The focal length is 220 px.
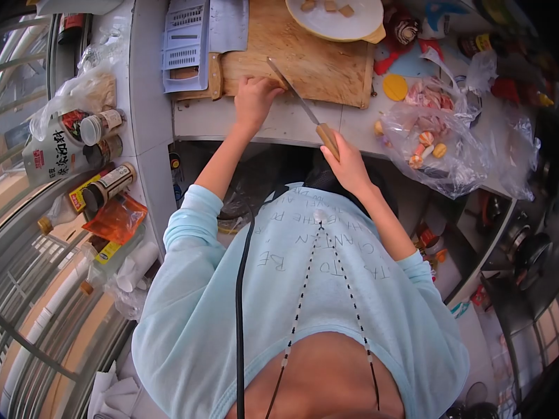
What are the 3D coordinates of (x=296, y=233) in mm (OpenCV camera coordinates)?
(24, 34, 299)

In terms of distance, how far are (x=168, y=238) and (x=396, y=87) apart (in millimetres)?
559

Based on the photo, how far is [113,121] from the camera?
29.8cm

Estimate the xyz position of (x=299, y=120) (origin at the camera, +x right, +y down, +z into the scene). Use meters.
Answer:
(0.051, -0.211, 0.480)

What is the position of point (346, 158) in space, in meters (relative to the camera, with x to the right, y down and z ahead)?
(0.118, -0.090, 0.358)

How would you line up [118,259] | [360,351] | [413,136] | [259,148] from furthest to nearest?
[259,148]
[413,136]
[118,259]
[360,351]

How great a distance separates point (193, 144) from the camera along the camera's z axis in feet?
2.476

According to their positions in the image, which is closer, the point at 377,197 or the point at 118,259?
the point at 377,197

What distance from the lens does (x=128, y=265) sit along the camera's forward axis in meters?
0.403

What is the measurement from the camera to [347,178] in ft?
1.207

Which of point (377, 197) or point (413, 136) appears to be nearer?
point (377, 197)

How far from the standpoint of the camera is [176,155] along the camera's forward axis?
0.591 m

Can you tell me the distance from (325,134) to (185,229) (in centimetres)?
28.0

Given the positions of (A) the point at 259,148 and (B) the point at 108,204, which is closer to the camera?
(B) the point at 108,204

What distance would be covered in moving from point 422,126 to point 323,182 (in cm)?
30.3

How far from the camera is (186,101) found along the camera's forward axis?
0.462 meters

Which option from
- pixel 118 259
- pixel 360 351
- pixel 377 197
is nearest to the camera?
pixel 360 351

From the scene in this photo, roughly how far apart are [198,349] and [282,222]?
0.213m

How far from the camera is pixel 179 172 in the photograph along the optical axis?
783 mm

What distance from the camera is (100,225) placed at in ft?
1.273

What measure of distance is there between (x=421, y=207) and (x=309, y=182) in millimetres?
1192

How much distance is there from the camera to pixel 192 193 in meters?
0.319

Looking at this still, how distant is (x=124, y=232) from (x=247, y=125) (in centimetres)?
38.0
